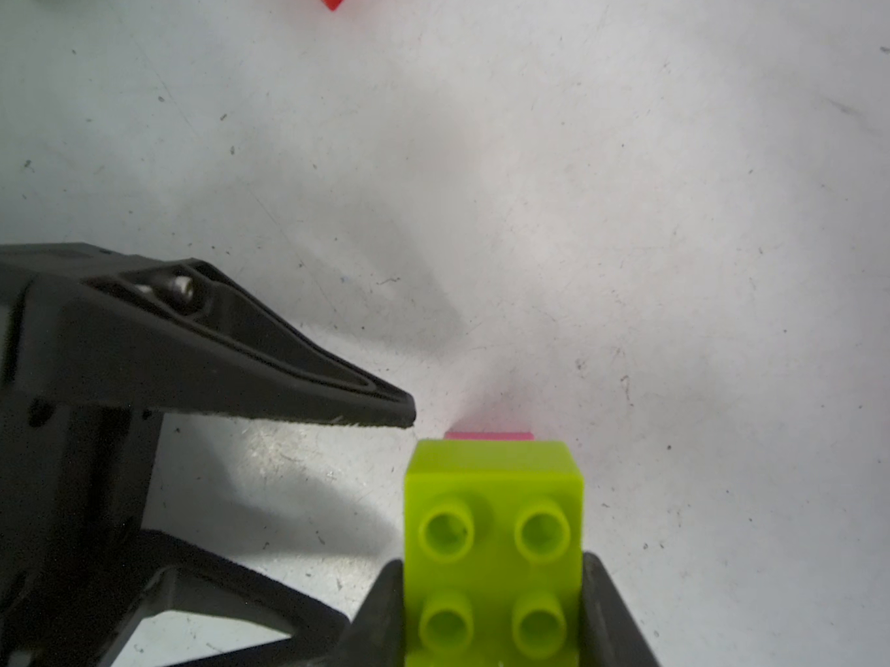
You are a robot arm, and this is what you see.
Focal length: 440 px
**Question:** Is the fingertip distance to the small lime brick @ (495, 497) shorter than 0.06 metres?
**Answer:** Yes

